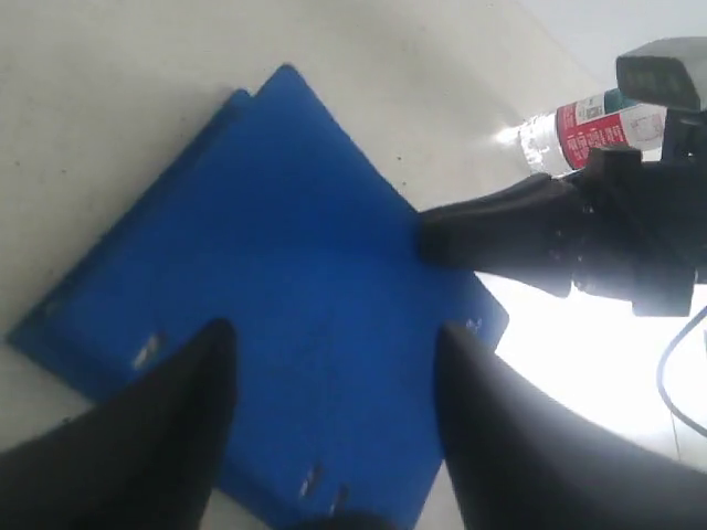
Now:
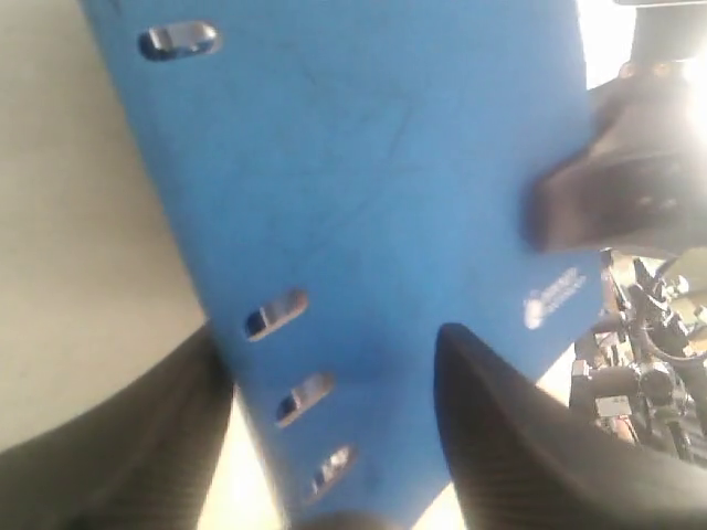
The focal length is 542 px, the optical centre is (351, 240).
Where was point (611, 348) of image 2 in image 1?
out of view
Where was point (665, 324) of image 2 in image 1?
out of view
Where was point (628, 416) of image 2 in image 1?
out of view
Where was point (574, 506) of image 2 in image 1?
on the gripper
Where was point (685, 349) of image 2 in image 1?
out of view
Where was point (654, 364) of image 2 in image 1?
out of view
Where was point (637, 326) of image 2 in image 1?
out of view
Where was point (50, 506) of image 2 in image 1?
on the gripper
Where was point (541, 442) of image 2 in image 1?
on the gripper
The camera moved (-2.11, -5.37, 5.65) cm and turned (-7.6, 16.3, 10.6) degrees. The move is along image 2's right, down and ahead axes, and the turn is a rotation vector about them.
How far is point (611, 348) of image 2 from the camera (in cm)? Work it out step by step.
Match in image 1: out of view, so can't triangulate
Depth ≈ 154.7 cm
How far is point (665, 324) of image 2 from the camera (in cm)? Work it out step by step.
Match in image 1: out of view, so can't triangulate
Depth ≈ 106.2 cm
